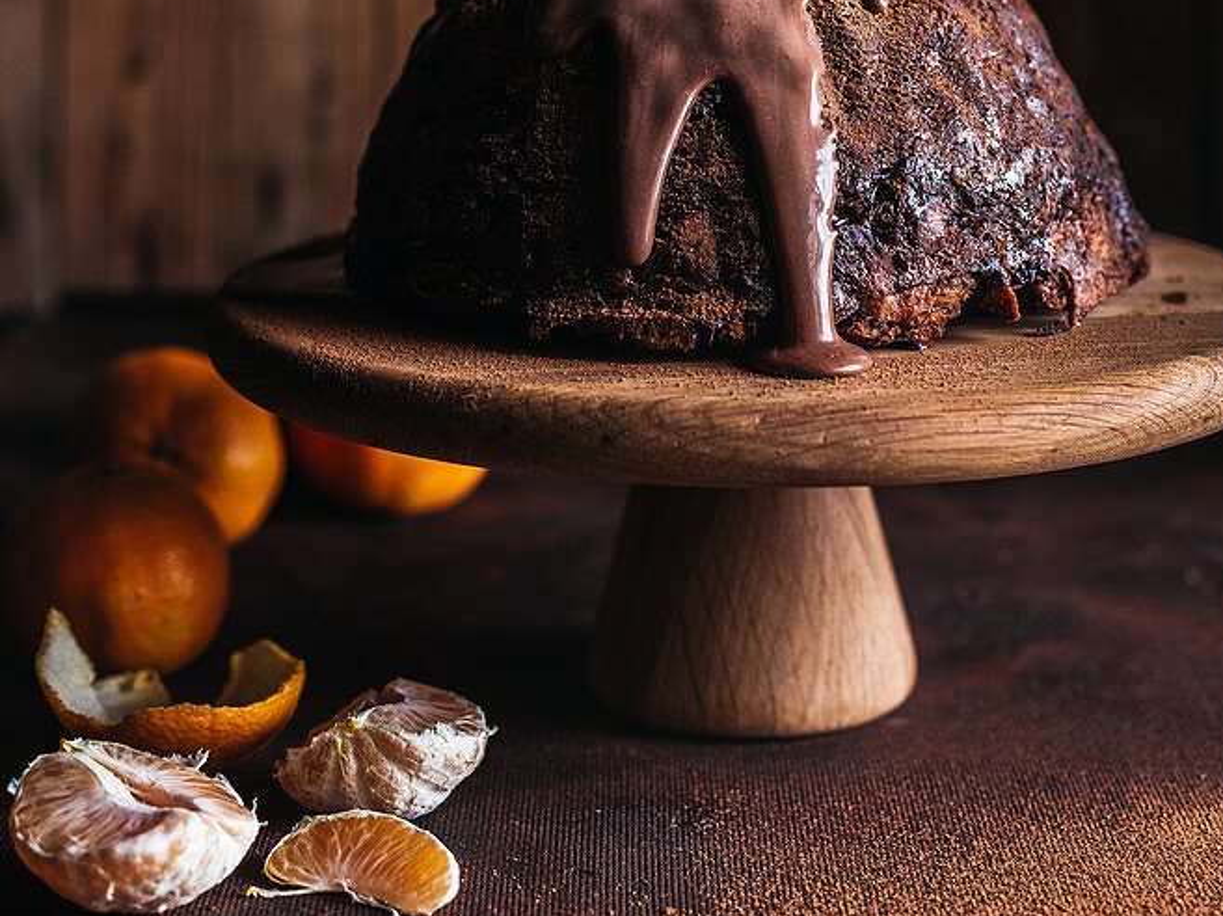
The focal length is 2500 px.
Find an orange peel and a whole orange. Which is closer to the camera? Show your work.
Orange peel: at (155, 708), depth ≈ 62.9 cm
Whole orange: at (185, 431), depth ≈ 81.9 cm
Compare the depths: 62.9 < 81.9
Closer: orange peel
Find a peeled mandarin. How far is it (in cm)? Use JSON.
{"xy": [388, 753], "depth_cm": 62.6}
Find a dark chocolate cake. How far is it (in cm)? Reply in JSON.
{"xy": [907, 174], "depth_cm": 63.6}
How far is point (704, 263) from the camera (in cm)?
62.3
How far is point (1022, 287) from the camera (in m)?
0.65
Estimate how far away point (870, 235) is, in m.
0.63
